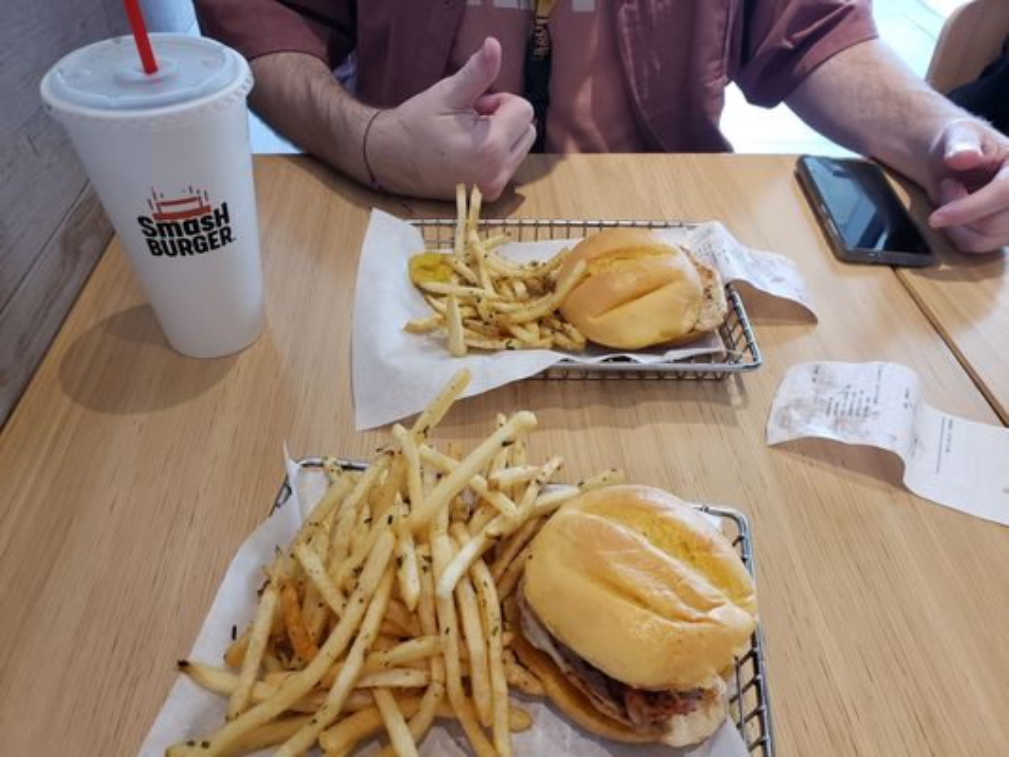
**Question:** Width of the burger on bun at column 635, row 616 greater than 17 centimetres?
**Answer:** Nope

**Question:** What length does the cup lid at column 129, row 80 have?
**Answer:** 9.5 centimetres

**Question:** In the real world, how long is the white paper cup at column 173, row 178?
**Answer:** 16.1 centimetres

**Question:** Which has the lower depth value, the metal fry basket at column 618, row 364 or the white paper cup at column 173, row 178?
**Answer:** The white paper cup

